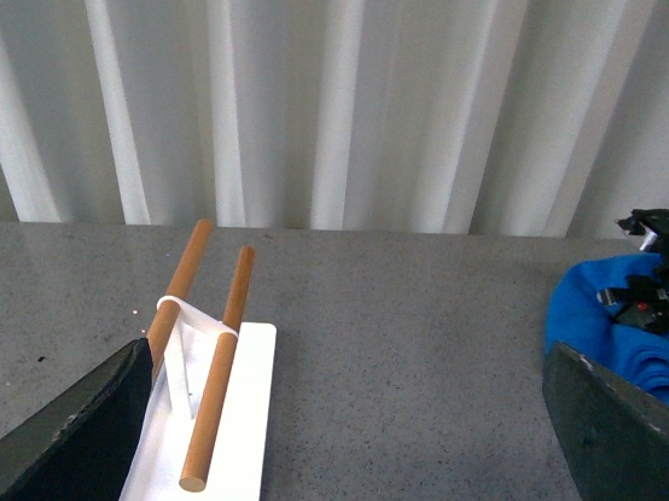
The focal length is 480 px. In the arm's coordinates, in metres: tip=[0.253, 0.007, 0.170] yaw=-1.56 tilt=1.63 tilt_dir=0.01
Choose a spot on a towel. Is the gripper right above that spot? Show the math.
Towel: pixel (650, 360)
Where the gripper would land: below the image
Gap right in the image ≈ 0.309 m
Gap up in the image ≈ 0.259 m
Image right, in the arm's axes = (cos(yaw), sin(yaw)) = (cos(-1.56), sin(-1.56)) = (0.011, -1.000)
Image up, in the arm's axes = (-sin(yaw), cos(yaw)) = (1.000, 0.011)
Move = gap right × image right + gap up × image up = 0.309 × (0.011, -1.000) + 0.259 × (1.000, 0.011) = (0.262, -0.306) m
New position = tip + move = (0.253, 0.007) + (0.262, -0.306) = (0.515, -0.299) m
Distance to move = √(0.262² + (-0.306)²) = 0.403 m
Lined up (within 0.02 m)? 0.403 ≥ 0.02, so no
